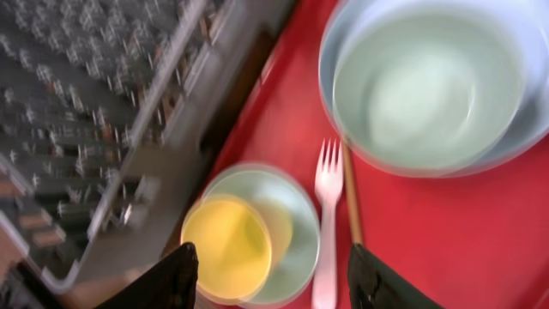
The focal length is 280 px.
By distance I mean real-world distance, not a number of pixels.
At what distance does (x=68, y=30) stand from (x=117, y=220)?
0.307 metres

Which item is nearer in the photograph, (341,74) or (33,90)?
(341,74)

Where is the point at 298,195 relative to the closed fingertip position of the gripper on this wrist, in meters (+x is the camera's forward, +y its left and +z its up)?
(0.150, -0.024, -0.001)

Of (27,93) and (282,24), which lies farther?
(27,93)

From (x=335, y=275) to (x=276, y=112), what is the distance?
0.165 meters

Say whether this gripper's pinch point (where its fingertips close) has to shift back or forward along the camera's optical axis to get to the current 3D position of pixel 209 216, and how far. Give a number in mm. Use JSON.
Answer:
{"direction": "forward", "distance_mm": 117}

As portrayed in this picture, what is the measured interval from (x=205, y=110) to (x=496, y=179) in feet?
0.840

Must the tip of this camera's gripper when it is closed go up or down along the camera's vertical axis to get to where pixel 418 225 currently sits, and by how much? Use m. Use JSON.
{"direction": "down", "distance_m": 0.025}

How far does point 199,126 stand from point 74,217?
0.715 feet

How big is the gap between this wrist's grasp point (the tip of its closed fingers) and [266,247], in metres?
0.100

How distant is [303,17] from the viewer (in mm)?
276

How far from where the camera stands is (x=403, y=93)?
0.786 feet

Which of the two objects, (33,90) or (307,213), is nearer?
(307,213)

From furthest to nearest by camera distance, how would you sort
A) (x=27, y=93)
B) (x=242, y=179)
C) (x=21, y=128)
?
(x=21, y=128)
(x=27, y=93)
(x=242, y=179)

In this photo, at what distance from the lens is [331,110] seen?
24.5 centimetres

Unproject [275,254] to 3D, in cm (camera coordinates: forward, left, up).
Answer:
(19.9, -0.3, -7.2)

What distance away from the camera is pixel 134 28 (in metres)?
0.350

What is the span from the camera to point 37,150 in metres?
0.383

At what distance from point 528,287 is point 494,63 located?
0.556 feet

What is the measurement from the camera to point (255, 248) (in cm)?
20.2

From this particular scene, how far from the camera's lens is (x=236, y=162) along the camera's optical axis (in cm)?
30.1

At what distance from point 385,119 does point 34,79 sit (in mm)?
493

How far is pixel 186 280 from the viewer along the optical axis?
0.273 ft

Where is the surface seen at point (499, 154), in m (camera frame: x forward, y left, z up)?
(0.197, -0.163, -0.001)

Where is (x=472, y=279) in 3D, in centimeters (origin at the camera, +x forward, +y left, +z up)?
(21.7, -15.8, -9.9)

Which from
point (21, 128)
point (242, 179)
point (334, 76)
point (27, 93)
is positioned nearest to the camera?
point (334, 76)

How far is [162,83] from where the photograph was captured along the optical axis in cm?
22.3
